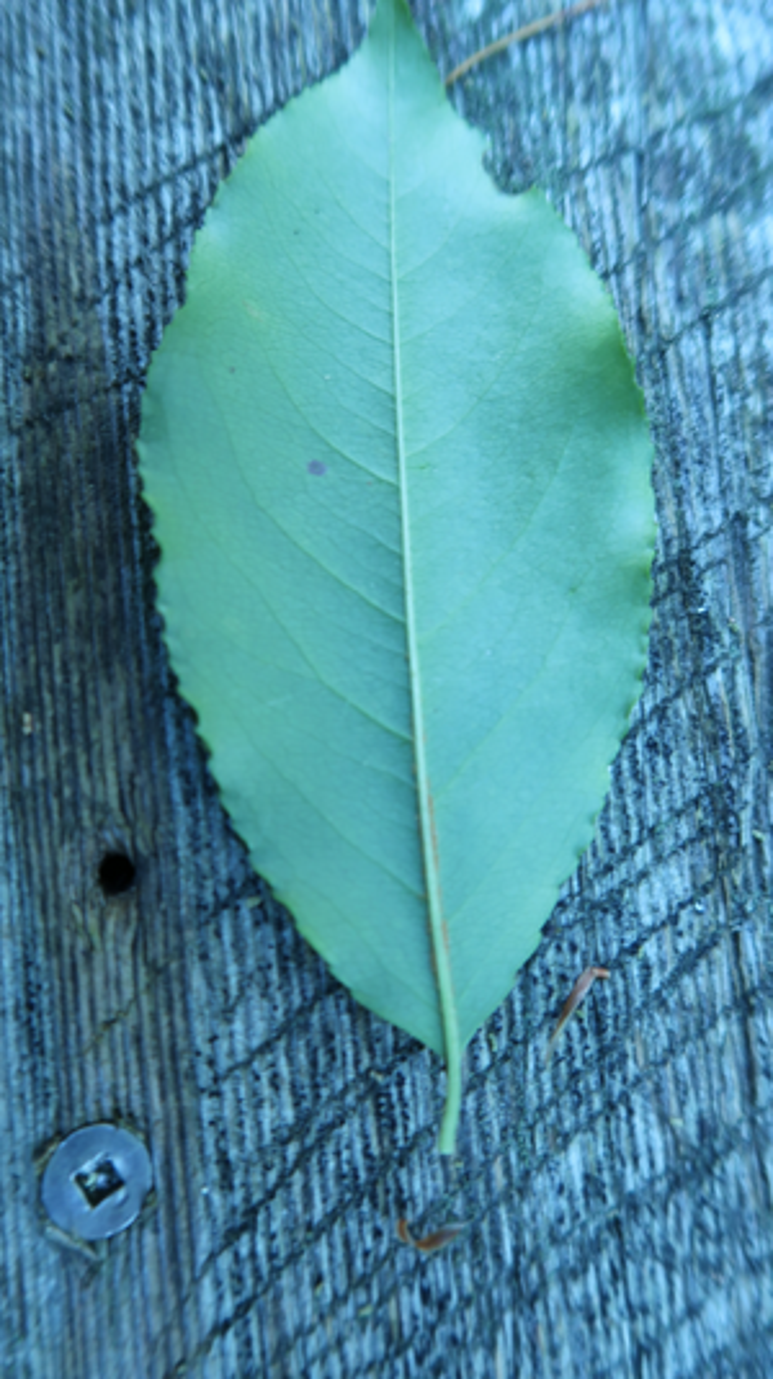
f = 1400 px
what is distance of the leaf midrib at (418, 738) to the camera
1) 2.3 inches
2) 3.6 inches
2
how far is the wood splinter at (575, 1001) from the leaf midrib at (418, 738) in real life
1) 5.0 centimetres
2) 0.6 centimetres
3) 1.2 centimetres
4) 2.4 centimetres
4
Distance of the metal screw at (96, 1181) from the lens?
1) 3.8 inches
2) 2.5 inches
1
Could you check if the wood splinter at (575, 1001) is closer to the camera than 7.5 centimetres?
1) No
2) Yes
1
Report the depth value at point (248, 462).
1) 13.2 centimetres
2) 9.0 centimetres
2
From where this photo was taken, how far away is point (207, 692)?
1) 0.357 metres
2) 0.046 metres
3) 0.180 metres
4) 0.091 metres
4
